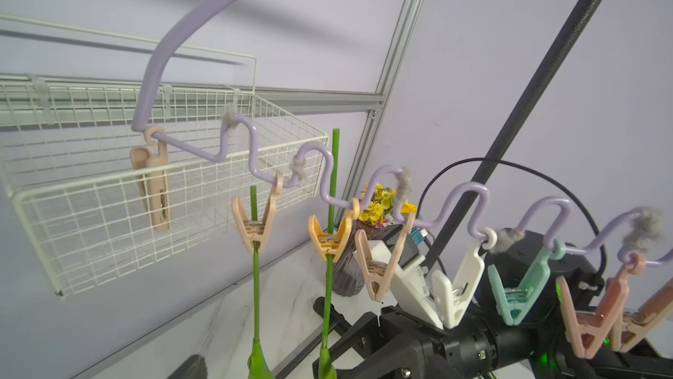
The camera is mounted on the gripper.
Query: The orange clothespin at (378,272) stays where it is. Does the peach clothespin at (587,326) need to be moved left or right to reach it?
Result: Left.
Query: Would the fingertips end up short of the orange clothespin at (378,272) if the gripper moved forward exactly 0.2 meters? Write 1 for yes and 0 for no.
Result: 0
